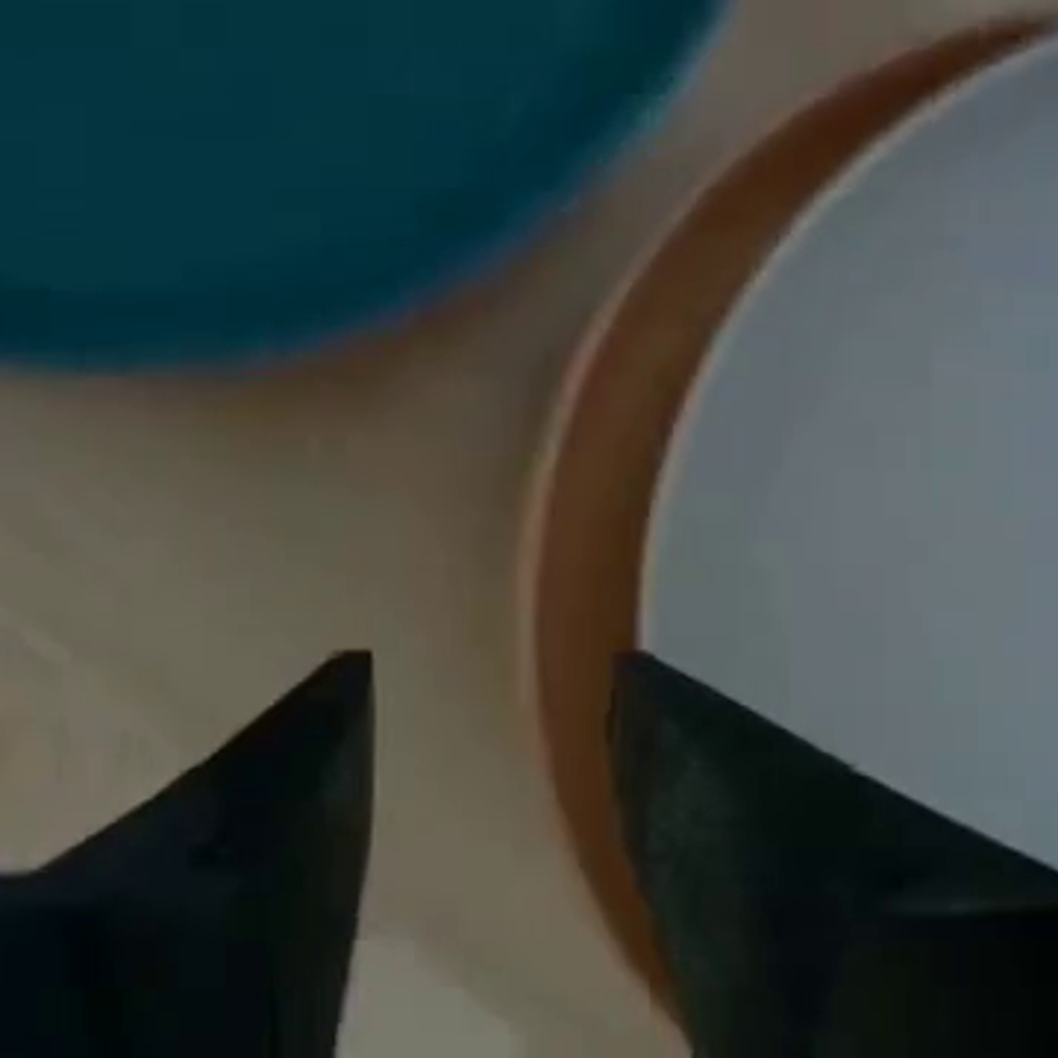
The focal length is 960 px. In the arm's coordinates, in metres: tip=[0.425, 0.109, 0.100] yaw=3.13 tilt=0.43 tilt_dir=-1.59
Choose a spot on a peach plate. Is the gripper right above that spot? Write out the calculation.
Peach plate: at (592, 589)
Spot straight below the gripper: (477, 667)
Offset right in the image: about 0.016 m
Offset up in the image: about 0.014 m
Image right, in the arm's axes = (cos(yaw), sin(yaw)) = (cos(3.13), sin(3.13)) = (-1.000, 0.012)
Image up, in the arm's axes = (-sin(yaw), cos(yaw)) = (-0.012, -1.000)
Move = offset right * image right + offset up * image up = 0.016 * (-1.000, 0.012) + 0.014 * (-0.012, -1.000) = (-0.016, -0.014) m
Goal = tip + move = (0.425, 0.109) + (-0.016, -0.014) = (0.409, 0.095) m
Distance to move = sqrt((-0.016)^2 + (-0.014)^2) = 0.021 m
Lined up (within 0.02 m)? 0.021 >= 0.02, so no
